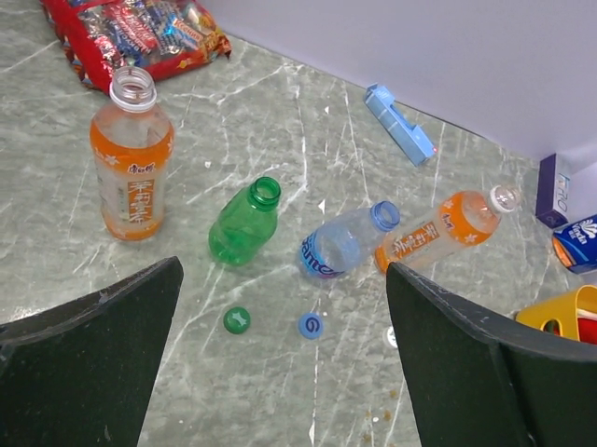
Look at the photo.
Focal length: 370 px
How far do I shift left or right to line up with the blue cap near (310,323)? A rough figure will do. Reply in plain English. 21 millimeters right, approximately.
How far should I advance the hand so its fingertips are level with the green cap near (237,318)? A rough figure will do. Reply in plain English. Roughly 104 millimeters ahead of the tips.
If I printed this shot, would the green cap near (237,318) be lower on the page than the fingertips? Yes.
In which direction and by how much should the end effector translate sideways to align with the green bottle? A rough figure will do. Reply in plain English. Roughly 47 millimeters left.
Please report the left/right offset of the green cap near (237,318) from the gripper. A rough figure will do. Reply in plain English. 65 millimeters left, roughly.
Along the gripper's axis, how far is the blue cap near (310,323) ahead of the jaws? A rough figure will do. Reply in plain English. Still 117 millimeters.
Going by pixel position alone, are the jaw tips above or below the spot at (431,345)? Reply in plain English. In the photo, the jaw tips are above the spot at (431,345).
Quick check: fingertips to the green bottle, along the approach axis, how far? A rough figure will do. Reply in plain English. I'd say 149 millimeters.
